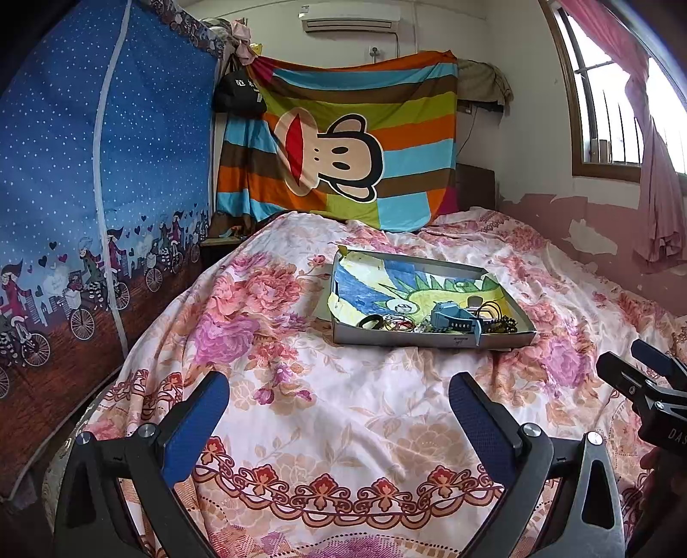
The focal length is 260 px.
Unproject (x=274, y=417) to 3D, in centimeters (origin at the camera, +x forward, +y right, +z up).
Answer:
(23.5, -6.4, -11.6)

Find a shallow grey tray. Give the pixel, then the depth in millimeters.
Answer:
[408, 339], 347 millimeters

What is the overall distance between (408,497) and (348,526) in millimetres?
49

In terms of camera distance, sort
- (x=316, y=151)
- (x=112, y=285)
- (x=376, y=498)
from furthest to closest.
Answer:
(x=316, y=151) → (x=112, y=285) → (x=376, y=498)

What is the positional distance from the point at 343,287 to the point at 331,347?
14.2cm

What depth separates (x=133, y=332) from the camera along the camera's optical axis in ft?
2.329

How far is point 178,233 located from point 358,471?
3.569 feet

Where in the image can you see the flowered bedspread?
(344, 408)

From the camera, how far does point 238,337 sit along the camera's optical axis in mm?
338

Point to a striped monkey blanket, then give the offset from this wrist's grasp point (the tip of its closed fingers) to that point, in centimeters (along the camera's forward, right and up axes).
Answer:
(344, 142), offset (135.2, 3.1, 104.1)

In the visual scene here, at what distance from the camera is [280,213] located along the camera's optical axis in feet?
4.189

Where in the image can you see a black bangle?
(371, 319)

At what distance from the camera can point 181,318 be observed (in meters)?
0.369

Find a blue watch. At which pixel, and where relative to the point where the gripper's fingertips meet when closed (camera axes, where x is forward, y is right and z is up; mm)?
(455, 320), offset (221, 166, 5)

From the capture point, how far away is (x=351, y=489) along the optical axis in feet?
0.549

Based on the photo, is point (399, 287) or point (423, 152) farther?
point (423, 152)

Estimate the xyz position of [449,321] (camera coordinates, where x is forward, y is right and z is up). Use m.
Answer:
(0.358, 0.159, -0.032)

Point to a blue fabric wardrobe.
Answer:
(99, 172)

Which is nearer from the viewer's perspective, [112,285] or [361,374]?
[361,374]

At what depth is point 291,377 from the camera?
27.7 centimetres

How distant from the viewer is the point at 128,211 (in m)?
0.609

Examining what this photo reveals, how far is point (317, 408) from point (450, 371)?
7.86 inches

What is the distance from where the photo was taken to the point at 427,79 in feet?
4.387
